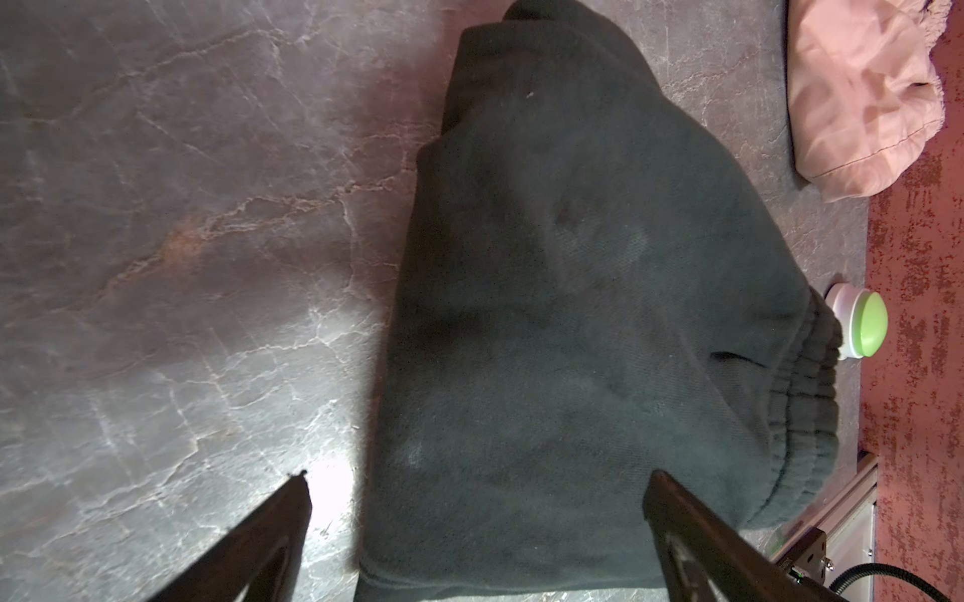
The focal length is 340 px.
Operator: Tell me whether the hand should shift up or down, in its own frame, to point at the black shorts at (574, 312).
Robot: up
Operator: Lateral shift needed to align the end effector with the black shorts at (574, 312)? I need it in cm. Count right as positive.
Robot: 3.8
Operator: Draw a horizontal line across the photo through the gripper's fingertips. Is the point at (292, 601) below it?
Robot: yes
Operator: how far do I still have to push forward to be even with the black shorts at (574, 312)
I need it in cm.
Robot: 5.3
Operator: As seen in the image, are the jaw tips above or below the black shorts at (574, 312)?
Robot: below
